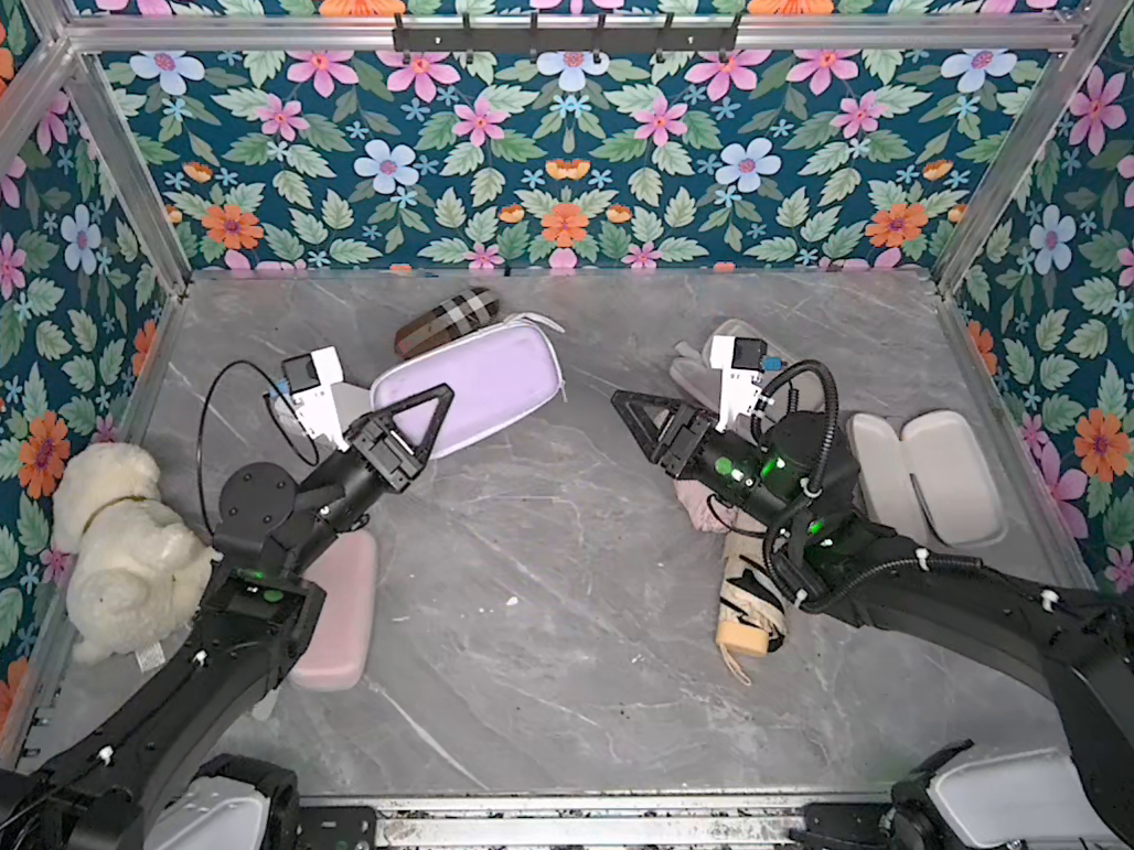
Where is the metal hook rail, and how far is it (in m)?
(464, 40), 0.936 m
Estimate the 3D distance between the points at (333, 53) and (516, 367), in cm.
50.2
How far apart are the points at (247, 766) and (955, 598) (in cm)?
57.5
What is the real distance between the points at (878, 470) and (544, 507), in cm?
41.9
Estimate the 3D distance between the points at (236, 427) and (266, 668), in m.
0.527
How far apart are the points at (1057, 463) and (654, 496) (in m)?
0.530
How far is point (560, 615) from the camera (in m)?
0.899
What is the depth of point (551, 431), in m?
1.059
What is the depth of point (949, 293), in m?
1.270
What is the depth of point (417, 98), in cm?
104.1
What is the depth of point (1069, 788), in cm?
50.8
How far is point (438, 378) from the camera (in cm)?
72.8
